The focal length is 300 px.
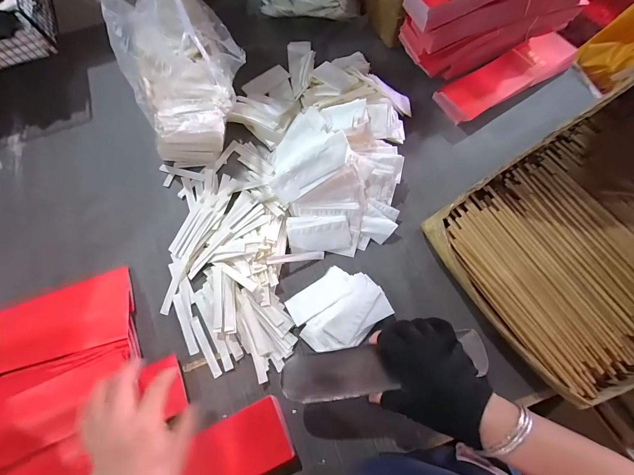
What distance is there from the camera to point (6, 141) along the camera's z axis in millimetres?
564

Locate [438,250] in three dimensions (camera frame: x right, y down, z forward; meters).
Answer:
(0.182, 0.020, 0.447)

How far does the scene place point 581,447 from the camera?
0.273 meters

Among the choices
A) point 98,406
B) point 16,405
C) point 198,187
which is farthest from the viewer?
point 198,187

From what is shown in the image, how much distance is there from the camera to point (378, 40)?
0.623 meters

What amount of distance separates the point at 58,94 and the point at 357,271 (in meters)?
0.714

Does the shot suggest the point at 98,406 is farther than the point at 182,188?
No

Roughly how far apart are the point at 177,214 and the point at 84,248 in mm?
160

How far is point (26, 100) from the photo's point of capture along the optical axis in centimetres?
60.8

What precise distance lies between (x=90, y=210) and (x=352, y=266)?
0.455 metres

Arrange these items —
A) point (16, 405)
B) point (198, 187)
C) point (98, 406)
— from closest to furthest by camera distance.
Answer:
point (98, 406), point (16, 405), point (198, 187)

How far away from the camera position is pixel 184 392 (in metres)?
0.412

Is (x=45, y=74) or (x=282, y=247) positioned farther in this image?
(x=45, y=74)

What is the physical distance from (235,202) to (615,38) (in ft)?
3.415

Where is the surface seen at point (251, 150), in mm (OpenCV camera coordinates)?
(-119, -159, 544)

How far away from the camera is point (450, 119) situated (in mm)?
559

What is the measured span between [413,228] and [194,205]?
36.6 centimetres

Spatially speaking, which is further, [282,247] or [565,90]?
[565,90]

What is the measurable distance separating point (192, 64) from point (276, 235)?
1.023 ft

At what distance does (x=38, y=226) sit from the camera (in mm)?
502

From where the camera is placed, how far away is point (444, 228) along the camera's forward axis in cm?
44.2

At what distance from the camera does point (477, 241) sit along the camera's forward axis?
0.425m

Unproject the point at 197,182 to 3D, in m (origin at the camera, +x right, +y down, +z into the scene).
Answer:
(-0.208, -0.097, 0.521)
